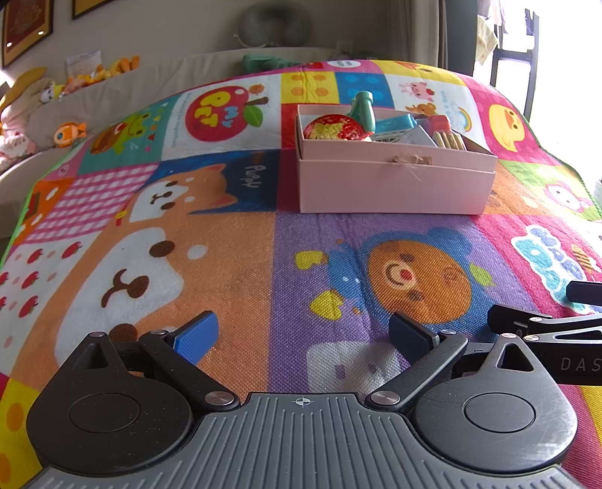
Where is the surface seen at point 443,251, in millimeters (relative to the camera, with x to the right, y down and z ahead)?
(116, 3, 211)

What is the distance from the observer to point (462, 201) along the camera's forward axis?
246 mm

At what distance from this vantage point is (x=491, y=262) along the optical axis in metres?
0.20

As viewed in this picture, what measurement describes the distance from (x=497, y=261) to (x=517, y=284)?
0.03 metres

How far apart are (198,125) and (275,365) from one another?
1.372ft

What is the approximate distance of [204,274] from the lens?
189mm

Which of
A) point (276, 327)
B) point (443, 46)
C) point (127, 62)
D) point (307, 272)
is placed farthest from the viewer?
point (127, 62)

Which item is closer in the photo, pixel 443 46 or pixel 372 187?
pixel 372 187

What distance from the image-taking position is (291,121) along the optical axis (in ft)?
1.38

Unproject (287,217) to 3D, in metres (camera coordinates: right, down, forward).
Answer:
(-0.013, -0.028, 0.248)

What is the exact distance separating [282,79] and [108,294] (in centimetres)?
45.1

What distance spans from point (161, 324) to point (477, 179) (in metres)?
0.29

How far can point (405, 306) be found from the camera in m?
0.17

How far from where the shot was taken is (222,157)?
0.38 metres

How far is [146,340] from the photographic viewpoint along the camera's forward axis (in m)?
0.09

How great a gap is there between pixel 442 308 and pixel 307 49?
1.14 meters

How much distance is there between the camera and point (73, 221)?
29.2 centimetres

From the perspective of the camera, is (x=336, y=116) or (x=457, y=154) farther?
(x=336, y=116)

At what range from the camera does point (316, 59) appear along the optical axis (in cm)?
93.0

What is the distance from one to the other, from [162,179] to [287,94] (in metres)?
0.25

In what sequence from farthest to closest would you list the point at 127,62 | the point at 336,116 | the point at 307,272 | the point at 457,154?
the point at 127,62 > the point at 336,116 > the point at 457,154 > the point at 307,272

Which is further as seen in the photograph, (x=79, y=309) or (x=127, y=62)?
(x=127, y=62)

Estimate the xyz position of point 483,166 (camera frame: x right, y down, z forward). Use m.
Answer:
(0.176, -0.079, 0.223)
